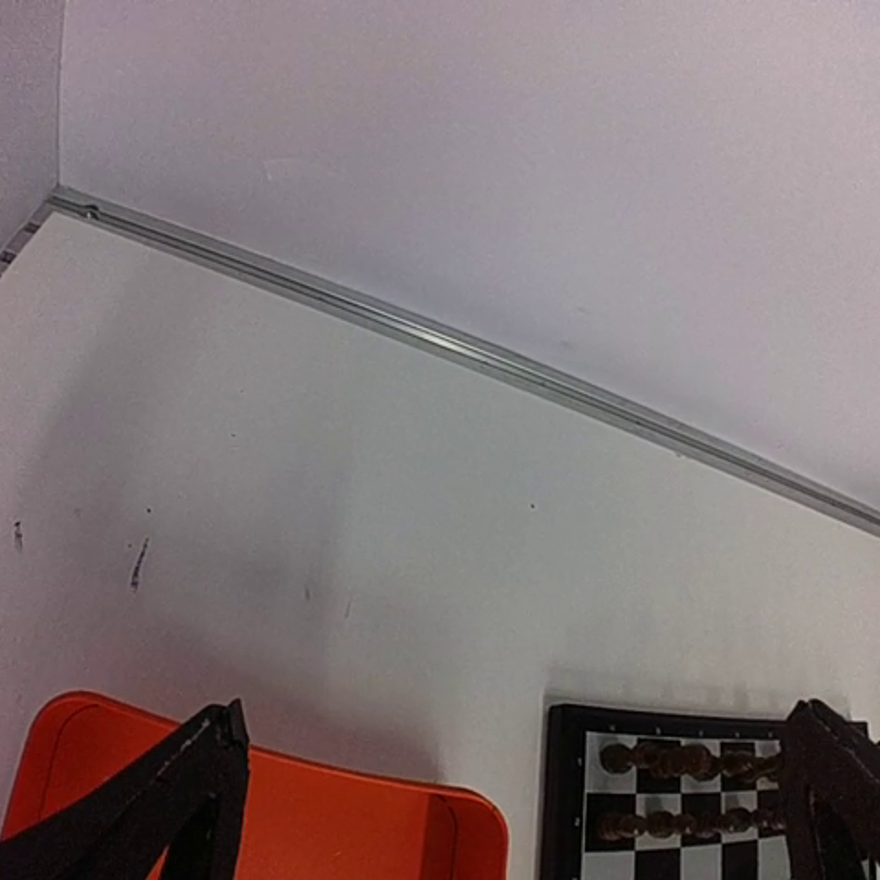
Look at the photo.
Q: Across and up/down, how far is the metal strip seen at (208, 252) from where the TCP is pointing (centimeters)? Number only. Positive means left and down.
A: (20.4, -3.7)
Q: How do I reposition the tool tip sideways and up or down so it's aimed at the board seen at (582, 792) (centimeters)? Number only. Count left and down as positive.
A: (-3.4, 19.6)
Q: fingertips to the orange tray seen at (321, 820), forward component along the gripper's axis only (centimeters)? Number only.
A: 7.1
Q: how do i move the hand so it points straight at the orange tray seen at (321, 820), left/right and up/down
Report lengths in centimeters. Number only. Positive means left and down.
A: (8.4, 16.3)
